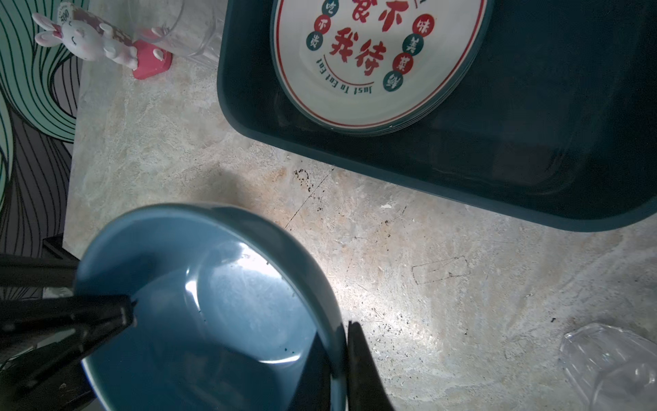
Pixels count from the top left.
[request] Depth reading at the surface at (575, 22) in cm? Digits only.
[reply] 19
[request] Depth estimate for the bunny figurine at (89, 38), please. Answer in cm. Digits only.
[reply] 29
[request] Of the surface at (246, 132) and the dark teal plastic bin at (462, 199), which has the smaller depth?
[reply] dark teal plastic bin at (462, 199)
[request] If I'm looking through this camera, how far away is the surface at (71, 230) in cm? Digits only.
[reply] 45
[request] depth from camera for the surface at (81, 106)
Answer in cm. Digits only.
[reply] 42
[request] Which has the lower depth value, the surface at (594, 69) or the surface at (451, 375)?
[reply] surface at (594, 69)
